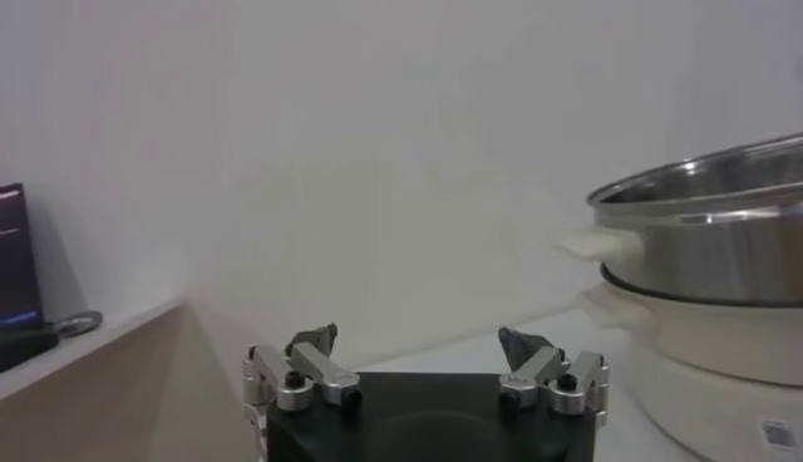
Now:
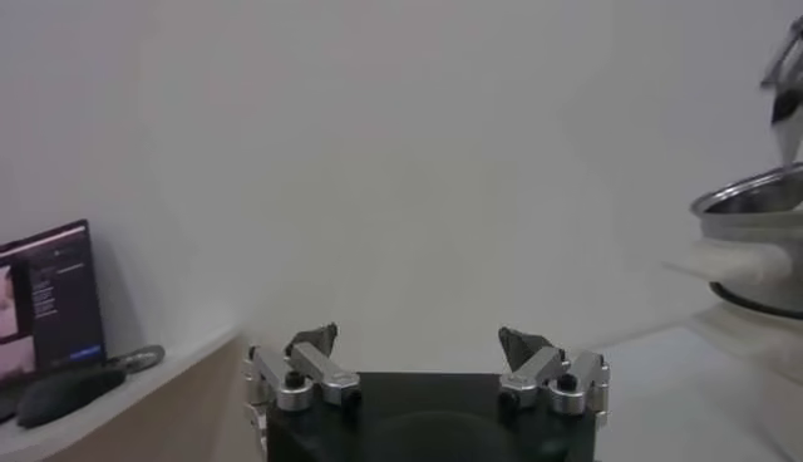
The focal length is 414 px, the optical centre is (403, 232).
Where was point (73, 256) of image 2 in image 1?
[7, 220]
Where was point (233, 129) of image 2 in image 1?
[178, 99]
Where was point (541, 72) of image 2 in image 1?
[481, 60]
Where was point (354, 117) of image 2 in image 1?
[300, 93]
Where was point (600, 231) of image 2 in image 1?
[529, 215]
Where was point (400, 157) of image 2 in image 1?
[344, 136]
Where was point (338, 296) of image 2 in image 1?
[281, 268]
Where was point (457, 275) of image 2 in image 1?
[395, 251]
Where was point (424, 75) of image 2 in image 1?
[370, 56]
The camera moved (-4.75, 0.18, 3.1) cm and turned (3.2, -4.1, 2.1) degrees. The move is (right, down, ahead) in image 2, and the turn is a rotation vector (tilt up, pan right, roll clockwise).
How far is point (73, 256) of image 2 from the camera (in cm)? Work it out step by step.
In image 1: (7, 220)
Lens distortion: small
With the camera's turn undone = (7, 220) rotated by (-3.2, 4.1, -2.1) degrees = (60, 256)
Disparity in x = 60 - 73 = -13 px
Pixels from centre = 60 - 403 = -343 px
Depth = (focal length · move right - pixels from centre · move ahead) / disparity = (414 · (-4.75) - (-343) · 3.1) / (-13) = (-1966.5 - (-1063.3)) / (-13) = -903.2 / (-13) = 69.5 cm
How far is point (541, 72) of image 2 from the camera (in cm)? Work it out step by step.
In image 1: (481, 60)
Lens distortion: small
With the camera's turn undone = (481, 60) rotated by (-3.2, 4.1, -2.1) degrees = (504, 81)
Disparity in x = 504 - 541 = -37 px
Pixels from centre = 504 - 403 = 101 px
Depth = (focal length · move right - pixels from centre · move ahead) / disparity = (414 · (-4.75) - 101 · 3.1) / (-37) = (-1966.5 - 313.1) / (-37) = -2279.6 / (-37) = 61.6 cm
